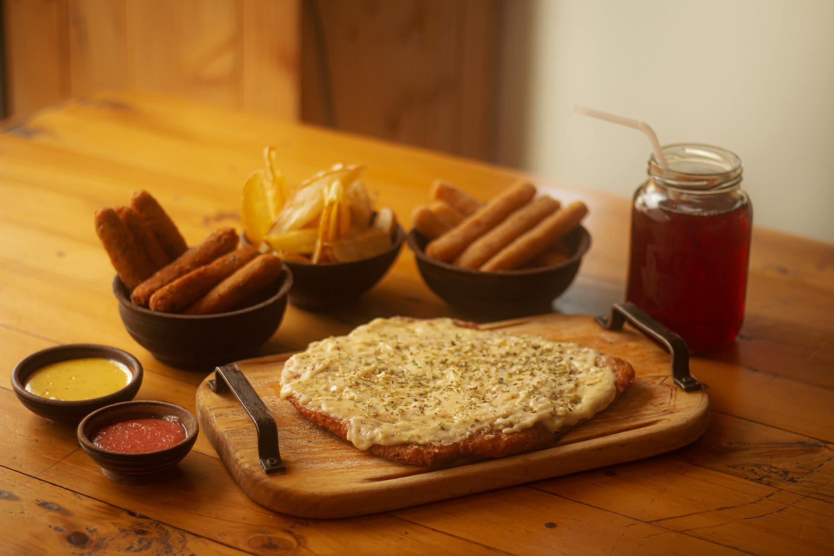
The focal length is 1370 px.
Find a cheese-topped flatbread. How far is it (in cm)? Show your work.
Position in the image: (448, 388)
Endpoints: (281, 388), (621, 390)
Apparent size = sqrt((621 - 281)^2 + (390 - 388)^2) = 340 px
Real size: about 24.0 cm
Depth = focal length * real size / apparent size = 1370 * 24.0 / 340 = 96.7 cm
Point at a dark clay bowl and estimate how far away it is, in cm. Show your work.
Position in the image: (501, 282)
Endpoints: (426, 282), (574, 276)
Apparent size = sqrt((574 - 426)^2 + (282 - 276)^2) = 148 px
Real size: about 11.9 cm
Depth = focal length * real size / apparent size = 1370 * 11.9 / 148 = 110.2 cm
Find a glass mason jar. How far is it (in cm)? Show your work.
Position in the image: (692, 245)
Endpoints: (690, 145), (694, 350)
Apparent size = sqrt((694 - 690)^2 + (350 - 145)^2) = 205 px
Real size: about 15.8 cm
Depth = focal length * real size / apparent size = 1370 * 15.8 / 205 = 105.6 cm
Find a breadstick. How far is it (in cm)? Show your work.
Position in the image: (537, 238)
Endpoints: (481, 269), (586, 206)
Apparent size = sqrt((586 - 481)^2 + (269 - 206)^2) = 122 px
Real size: about 9.9 cm
Depth = focal length * real size / apparent size = 1370 * 9.9 / 122 = 111.2 cm
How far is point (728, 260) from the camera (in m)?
1.04
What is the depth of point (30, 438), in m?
0.95
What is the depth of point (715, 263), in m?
1.04
